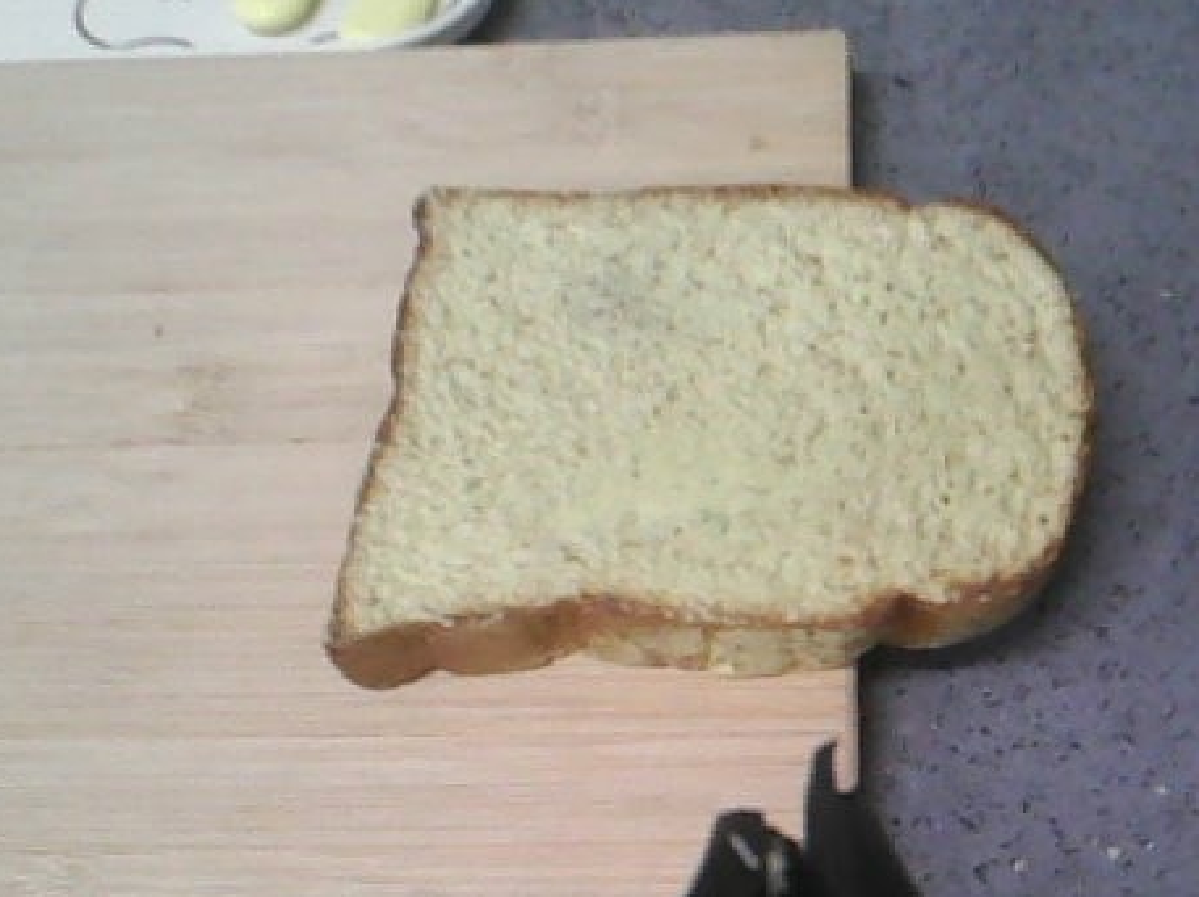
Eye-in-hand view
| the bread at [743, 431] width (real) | 139 mm |
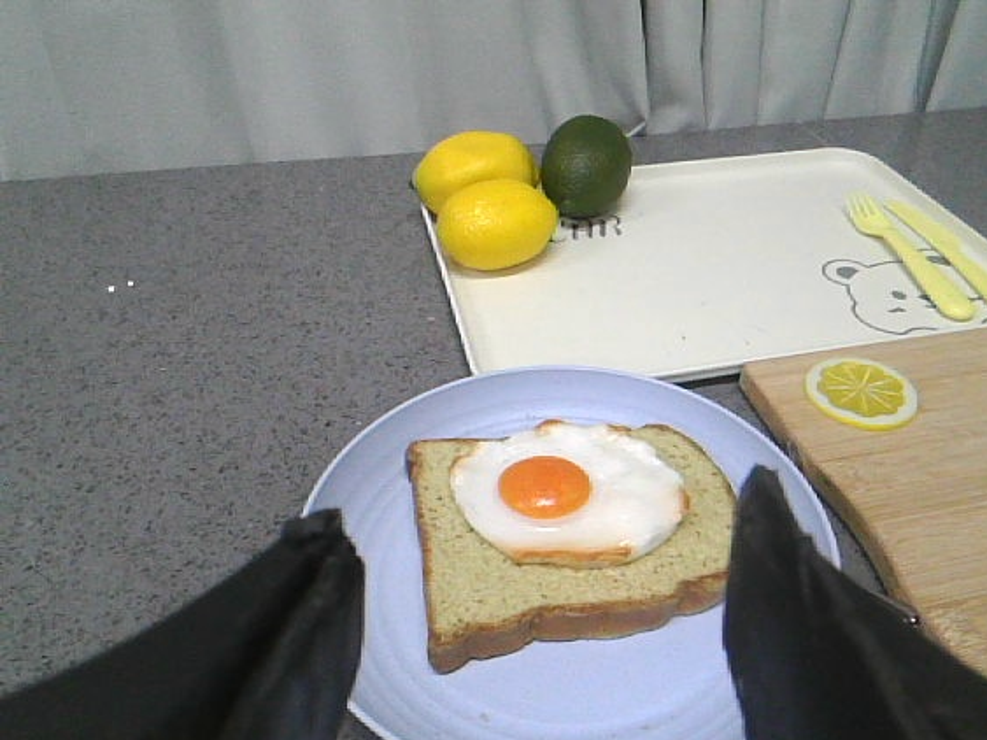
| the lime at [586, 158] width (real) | 64 mm |
